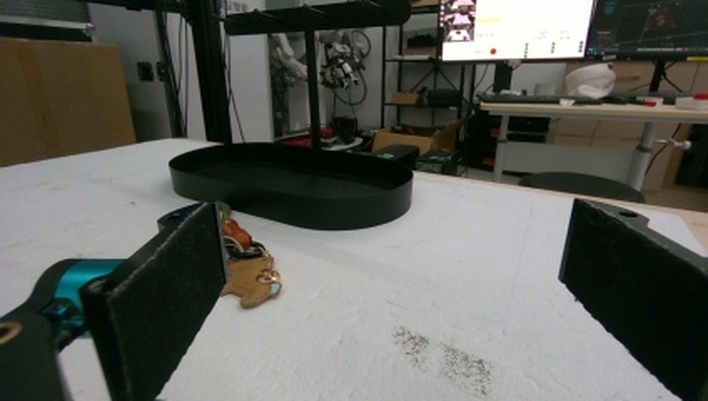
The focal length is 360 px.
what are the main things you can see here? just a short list black tray with a stand, keychain, white table, cardboard boxes, monitors, shelves
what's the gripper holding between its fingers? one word nothing
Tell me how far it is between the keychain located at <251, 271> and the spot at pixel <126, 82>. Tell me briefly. Around 2.21 m, point to point.
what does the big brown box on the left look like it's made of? cardboard
